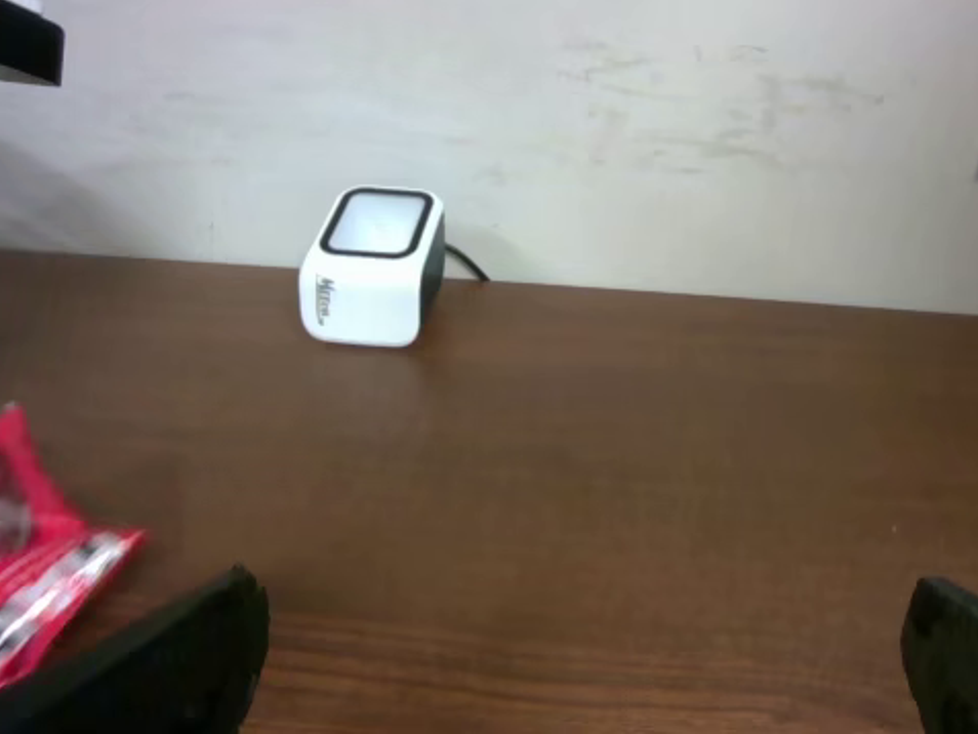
**Question:** How far away along the pointing direction is the red snack packet at pixel x=39, y=558 from the gripper fingertips, in millimetres? Just the number.
**Answer:** 142

**Question:** The red snack packet at pixel x=39, y=558 — left of the gripper or not?
**Answer:** Yes

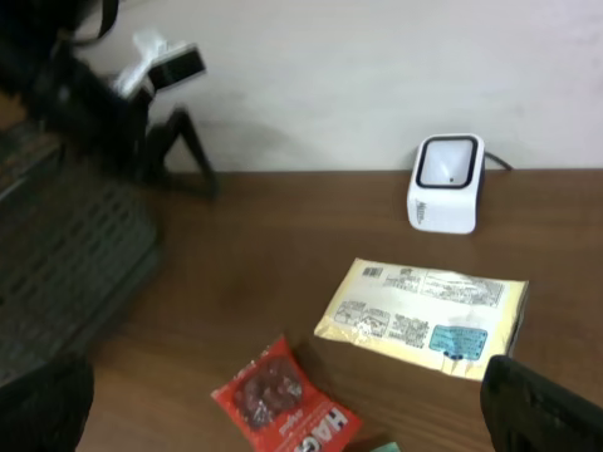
**Question:** How far away along the pointing direction is the red packet from the gripper fingertips, in millimetres? Just the number.
**Answer:** 233

